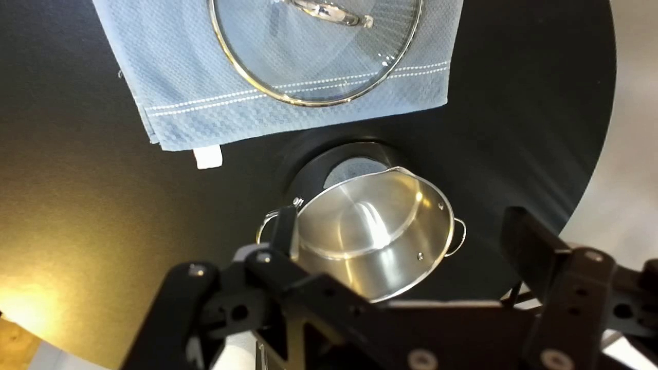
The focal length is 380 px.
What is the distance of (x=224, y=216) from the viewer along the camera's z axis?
0.597 m

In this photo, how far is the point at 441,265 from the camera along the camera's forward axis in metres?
0.767

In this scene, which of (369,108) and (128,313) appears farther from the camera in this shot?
(128,313)

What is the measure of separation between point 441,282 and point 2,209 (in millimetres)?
760

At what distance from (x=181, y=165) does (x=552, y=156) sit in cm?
60.8

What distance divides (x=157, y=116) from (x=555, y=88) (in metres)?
0.575

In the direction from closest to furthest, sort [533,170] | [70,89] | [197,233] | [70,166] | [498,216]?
[70,89] → [70,166] → [197,233] → [533,170] → [498,216]

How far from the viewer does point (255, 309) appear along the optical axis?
0.382ft

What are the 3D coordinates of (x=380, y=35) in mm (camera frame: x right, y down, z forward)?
(62, -191, 480)

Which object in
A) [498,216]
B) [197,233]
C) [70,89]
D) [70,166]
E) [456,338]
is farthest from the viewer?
[498,216]

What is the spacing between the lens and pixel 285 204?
1.976ft

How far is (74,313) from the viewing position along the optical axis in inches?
25.87

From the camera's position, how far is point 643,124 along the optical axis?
2.154ft

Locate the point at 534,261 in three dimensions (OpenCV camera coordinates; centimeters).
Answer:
(7.3, 2.7, 13.6)

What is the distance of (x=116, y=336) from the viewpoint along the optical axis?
0.709 meters

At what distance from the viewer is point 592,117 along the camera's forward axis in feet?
2.041

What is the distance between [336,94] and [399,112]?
98 mm

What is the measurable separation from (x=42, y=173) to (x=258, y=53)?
13.06 inches

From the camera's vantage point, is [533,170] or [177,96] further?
[533,170]

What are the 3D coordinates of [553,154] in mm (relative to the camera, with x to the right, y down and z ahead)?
(384, -54, 652)

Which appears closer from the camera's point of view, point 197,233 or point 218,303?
point 218,303

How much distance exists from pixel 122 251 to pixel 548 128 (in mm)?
715

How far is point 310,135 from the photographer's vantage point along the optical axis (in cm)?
54.5
